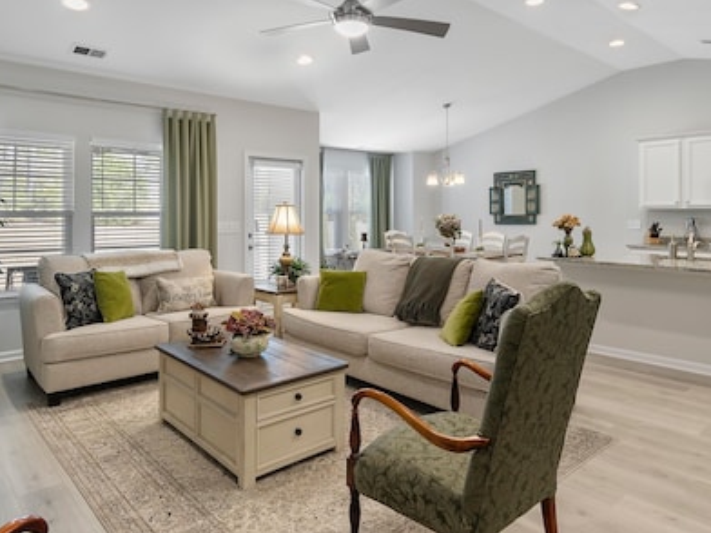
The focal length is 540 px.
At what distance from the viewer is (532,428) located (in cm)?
173

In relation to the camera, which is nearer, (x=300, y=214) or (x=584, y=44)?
(x=584, y=44)

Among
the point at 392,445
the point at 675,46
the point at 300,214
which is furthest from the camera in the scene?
the point at 300,214

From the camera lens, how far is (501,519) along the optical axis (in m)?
1.73

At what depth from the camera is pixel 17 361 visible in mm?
5014

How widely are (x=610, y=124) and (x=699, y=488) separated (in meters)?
5.88

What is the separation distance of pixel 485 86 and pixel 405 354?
4711 millimetres

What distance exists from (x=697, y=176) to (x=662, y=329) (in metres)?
2.83

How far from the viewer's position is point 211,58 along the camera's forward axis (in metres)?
5.17

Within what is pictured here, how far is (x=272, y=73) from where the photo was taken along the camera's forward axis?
5.65 m

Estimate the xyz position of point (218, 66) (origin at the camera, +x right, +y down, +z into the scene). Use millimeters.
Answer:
(-1362, -2019, 5347)

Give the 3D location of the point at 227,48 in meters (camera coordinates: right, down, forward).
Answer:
(-1.19, -2.05, 4.97)

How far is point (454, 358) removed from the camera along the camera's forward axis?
319 centimetres

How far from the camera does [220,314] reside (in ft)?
15.2

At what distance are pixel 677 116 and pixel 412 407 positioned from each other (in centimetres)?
540

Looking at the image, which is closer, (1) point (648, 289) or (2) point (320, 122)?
(1) point (648, 289)

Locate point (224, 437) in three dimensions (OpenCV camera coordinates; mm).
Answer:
(-658, 859, 2867)

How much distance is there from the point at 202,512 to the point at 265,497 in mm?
278

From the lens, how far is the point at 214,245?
6.09 meters

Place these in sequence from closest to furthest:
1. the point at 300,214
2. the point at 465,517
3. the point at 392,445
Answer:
the point at 465,517
the point at 392,445
the point at 300,214

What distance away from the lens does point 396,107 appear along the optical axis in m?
7.27

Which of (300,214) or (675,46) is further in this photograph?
(300,214)

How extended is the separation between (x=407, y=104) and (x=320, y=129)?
130cm
